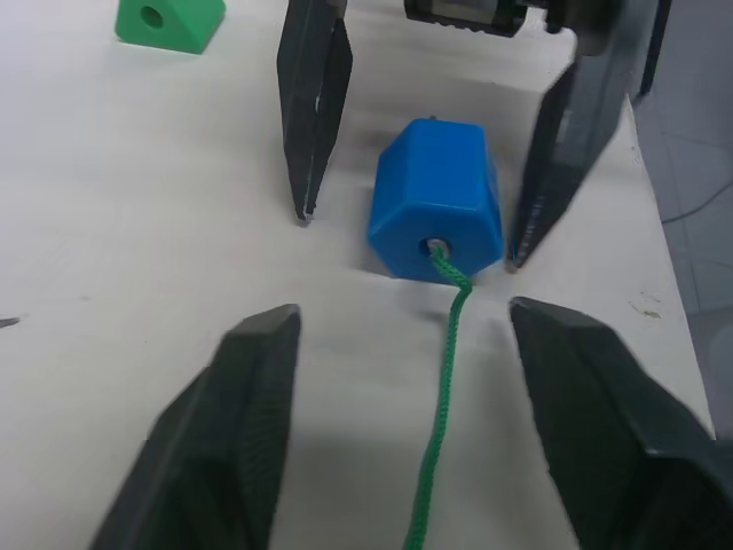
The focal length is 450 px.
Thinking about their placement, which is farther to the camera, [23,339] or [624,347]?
[23,339]

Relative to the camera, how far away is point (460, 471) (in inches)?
3.62

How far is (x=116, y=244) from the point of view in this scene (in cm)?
11.7

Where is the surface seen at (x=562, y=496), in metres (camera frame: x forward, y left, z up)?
(0.072, -0.031, -0.036)

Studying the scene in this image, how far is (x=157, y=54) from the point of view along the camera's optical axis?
165mm

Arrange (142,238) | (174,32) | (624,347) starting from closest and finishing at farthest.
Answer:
(624,347) → (142,238) → (174,32)

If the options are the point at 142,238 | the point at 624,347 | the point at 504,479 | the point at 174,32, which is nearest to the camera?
the point at 624,347

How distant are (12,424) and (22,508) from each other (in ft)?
0.057

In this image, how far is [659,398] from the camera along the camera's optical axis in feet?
0.204

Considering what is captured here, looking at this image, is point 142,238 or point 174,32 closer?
point 142,238

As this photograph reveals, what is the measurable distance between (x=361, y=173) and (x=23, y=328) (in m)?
0.095

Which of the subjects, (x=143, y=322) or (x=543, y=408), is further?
(x=143, y=322)

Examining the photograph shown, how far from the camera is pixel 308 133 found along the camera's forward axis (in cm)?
11.2

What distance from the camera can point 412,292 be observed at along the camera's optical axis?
11.5 centimetres

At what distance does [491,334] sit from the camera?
4.31 inches

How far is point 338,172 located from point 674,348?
0.101m

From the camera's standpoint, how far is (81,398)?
0.314ft

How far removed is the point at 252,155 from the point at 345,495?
9.8 centimetres

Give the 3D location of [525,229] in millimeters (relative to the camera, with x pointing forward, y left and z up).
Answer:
(112, -39, 10)

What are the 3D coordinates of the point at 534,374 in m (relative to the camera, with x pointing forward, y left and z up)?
(0.082, -0.030, -0.018)

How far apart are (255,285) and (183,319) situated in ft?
0.061

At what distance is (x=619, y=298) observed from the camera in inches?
4.65

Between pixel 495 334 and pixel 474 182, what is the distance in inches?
1.46
